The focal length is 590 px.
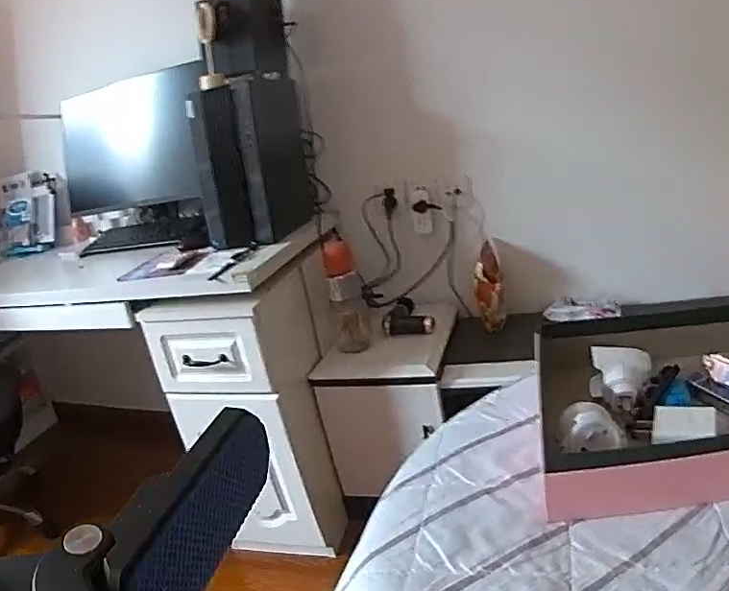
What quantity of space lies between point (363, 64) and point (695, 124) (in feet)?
2.811

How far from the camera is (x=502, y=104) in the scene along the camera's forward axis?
4.476 ft

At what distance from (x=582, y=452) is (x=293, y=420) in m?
0.942

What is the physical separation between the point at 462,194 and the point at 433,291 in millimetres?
268

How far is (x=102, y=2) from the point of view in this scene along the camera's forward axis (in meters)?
1.594

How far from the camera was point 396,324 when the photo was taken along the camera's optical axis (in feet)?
4.677

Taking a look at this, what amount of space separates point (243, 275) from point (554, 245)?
0.788 meters

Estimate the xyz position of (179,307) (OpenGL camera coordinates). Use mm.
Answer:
(-378, -29, -1162)

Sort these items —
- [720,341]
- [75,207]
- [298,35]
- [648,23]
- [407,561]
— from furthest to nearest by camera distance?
[75,207] > [298,35] > [648,23] > [720,341] > [407,561]

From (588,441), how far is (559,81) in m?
1.145

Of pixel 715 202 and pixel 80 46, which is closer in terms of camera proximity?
pixel 715 202

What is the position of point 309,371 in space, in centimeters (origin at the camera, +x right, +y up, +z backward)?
(-12.8, -17.2, -134.0)

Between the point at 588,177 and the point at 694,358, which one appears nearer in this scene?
the point at 694,358

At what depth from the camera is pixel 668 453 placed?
346mm

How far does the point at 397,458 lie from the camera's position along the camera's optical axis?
134.6 cm

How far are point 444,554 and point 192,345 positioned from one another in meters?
0.906

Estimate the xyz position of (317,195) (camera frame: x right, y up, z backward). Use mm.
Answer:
(-129, 263, -1565)

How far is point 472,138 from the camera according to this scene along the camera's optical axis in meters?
1.414

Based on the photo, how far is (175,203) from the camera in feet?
5.248

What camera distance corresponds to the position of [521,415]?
0.519 m

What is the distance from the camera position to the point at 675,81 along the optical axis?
122.5cm

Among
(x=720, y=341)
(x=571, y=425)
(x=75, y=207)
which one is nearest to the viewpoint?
(x=571, y=425)
